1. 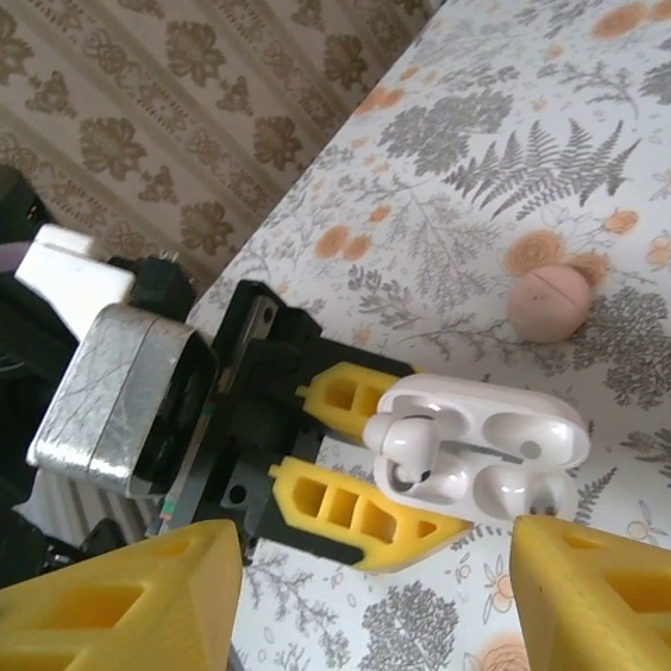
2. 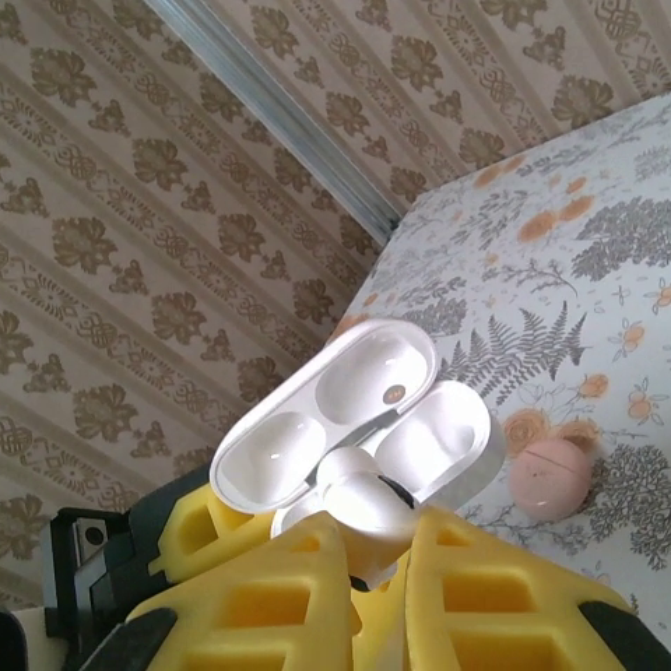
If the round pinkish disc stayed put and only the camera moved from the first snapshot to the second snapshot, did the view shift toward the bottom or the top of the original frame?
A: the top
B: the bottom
A
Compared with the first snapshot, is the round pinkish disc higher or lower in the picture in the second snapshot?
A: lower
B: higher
A
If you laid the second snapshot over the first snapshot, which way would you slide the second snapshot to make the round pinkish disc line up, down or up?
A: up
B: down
A
